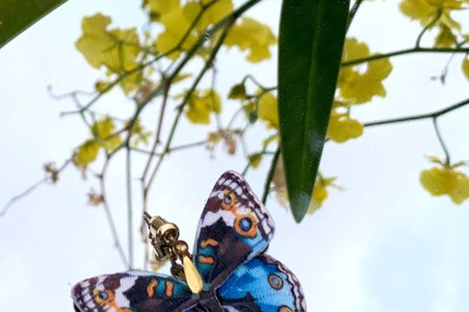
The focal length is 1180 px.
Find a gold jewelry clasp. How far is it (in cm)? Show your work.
Position in the image: (172, 250)
Edges: (145, 211), (200, 292)
Apparent size = √((200 - 145)² + (292 - 211)²) = 98 px
Real size ≈ 1.9 cm
Depth = focal length × real size / apparent size = 1180 × 1.9 / 98 = 22.9 cm
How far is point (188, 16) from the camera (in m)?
0.27
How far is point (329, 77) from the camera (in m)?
0.22
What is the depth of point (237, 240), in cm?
22.6
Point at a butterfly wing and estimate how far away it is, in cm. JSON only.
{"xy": [130, 307], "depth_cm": 21.6}
